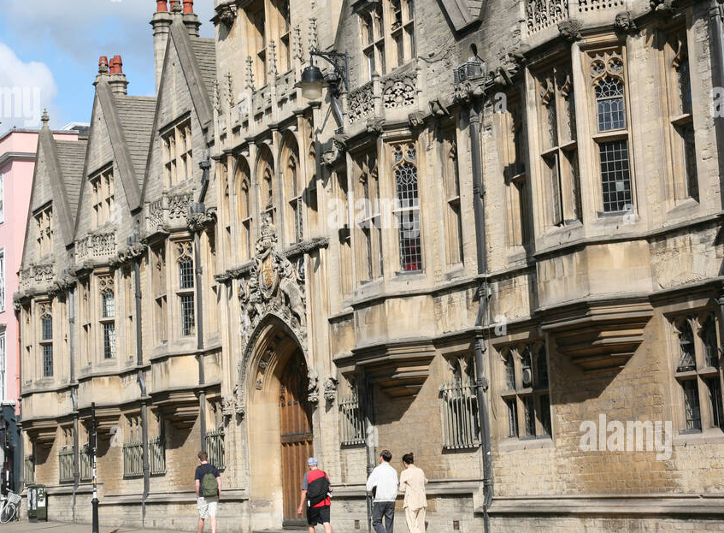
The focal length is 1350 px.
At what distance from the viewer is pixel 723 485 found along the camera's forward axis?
19.1m

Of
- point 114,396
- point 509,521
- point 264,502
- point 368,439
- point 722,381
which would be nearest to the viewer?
point 722,381

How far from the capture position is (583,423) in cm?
2195

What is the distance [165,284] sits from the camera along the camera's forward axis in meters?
39.4

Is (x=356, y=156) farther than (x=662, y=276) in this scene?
Yes

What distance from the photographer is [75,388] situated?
150ft

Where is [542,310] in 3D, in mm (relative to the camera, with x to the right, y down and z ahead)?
(2906, 716, 21795)

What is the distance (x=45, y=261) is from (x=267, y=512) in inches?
766

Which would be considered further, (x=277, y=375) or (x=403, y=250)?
(x=277, y=375)

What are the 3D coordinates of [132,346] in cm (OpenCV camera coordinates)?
(-713, 247, 4224)

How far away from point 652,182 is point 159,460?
2252 centimetres

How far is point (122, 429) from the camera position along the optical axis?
42.5 m

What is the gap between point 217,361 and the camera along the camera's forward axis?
3606cm

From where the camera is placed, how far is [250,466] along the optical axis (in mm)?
33850

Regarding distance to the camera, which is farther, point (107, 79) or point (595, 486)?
point (107, 79)

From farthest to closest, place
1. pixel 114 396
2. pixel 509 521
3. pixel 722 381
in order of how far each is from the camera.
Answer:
pixel 114 396, pixel 509 521, pixel 722 381

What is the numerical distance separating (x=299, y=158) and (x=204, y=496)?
8259 millimetres

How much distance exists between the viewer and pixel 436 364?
86.3 feet

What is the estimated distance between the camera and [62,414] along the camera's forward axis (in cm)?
4695

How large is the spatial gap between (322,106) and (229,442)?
9645 millimetres

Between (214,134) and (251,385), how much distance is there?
6997mm

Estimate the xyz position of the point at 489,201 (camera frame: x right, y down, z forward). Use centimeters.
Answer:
(233, -119, 2474)

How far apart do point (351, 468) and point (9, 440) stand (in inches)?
1057
